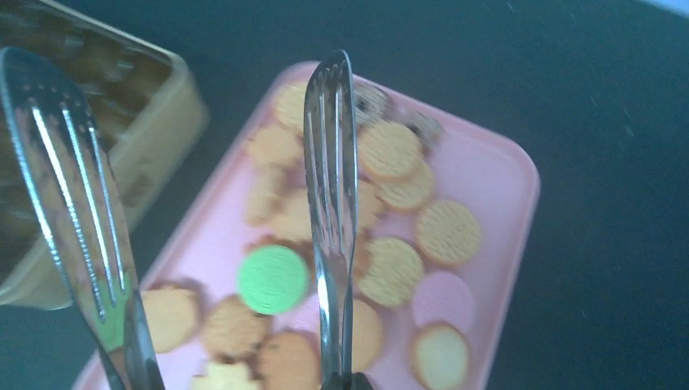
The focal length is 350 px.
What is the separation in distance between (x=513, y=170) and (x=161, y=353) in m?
0.281

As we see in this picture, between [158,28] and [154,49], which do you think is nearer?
[154,49]

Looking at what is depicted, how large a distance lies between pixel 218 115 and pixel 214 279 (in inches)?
5.18

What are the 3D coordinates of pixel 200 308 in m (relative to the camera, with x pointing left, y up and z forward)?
(0.091, -0.072, 0.226)

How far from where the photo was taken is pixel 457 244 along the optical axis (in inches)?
9.65

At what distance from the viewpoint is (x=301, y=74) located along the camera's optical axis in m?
0.295

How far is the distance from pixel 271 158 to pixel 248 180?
0.079 ft

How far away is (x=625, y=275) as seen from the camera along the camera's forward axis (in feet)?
0.840

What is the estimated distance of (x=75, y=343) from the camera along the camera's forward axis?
21.8cm

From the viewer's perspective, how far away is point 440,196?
0.877ft

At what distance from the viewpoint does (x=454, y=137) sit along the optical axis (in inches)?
11.32

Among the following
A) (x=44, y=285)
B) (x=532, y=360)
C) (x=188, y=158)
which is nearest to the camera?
(x=44, y=285)

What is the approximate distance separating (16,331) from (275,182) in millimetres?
186

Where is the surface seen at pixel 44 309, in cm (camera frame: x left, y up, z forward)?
(18.7, -7.2, 22.0)

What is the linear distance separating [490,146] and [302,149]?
152 millimetres

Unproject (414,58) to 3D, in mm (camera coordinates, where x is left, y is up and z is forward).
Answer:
(-67, 124, 318)

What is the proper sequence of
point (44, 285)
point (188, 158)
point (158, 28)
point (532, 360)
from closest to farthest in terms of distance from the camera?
1. point (44, 285)
2. point (532, 360)
3. point (188, 158)
4. point (158, 28)

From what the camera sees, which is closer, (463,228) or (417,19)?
(463,228)

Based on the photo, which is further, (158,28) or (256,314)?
(158,28)

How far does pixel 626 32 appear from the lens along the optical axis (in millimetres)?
346

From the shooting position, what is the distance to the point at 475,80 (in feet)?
1.028

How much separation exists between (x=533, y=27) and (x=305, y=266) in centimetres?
32.1

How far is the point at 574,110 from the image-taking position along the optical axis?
0.308 metres
